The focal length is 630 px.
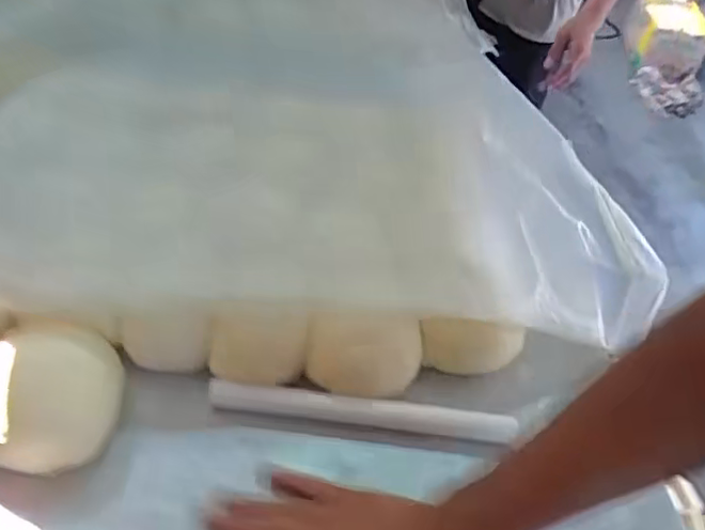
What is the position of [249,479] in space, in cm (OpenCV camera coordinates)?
(-7.8, 16.1, 47.3)

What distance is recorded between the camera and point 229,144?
24.77 inches

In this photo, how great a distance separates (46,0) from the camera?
1069 millimetres

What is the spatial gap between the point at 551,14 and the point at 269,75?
54.9 centimetres

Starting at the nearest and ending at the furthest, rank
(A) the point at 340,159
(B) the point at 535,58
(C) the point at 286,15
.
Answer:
(A) the point at 340,159
(C) the point at 286,15
(B) the point at 535,58

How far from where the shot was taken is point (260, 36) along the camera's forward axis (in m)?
1.041

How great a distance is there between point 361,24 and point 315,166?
47.2 cm

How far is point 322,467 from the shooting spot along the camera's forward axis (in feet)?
1.597

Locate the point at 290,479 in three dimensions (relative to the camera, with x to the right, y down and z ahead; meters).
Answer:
(-0.047, 0.162, 0.474)

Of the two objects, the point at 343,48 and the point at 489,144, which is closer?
the point at 489,144

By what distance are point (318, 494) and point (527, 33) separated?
1040 mm

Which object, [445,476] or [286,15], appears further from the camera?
[286,15]

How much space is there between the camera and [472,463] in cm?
49.8

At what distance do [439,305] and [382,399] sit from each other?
0.091 meters

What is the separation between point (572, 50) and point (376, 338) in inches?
28.18

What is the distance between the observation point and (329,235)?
24.05 inches

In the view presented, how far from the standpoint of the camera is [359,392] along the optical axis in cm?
51.5

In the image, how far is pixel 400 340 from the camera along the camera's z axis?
51.6cm

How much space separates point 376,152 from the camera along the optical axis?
0.618 meters

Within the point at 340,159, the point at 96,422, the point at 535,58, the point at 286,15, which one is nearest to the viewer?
the point at 96,422

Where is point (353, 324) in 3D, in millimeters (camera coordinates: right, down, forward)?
(0, 47, 500)

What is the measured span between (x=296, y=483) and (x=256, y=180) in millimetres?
288

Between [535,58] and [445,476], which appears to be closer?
[445,476]
